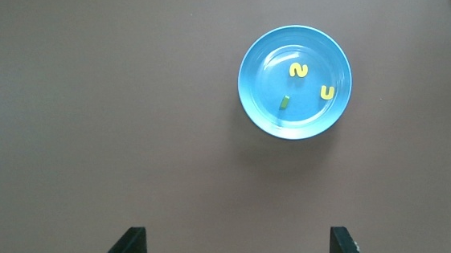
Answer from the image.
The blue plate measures 20 centimetres across.
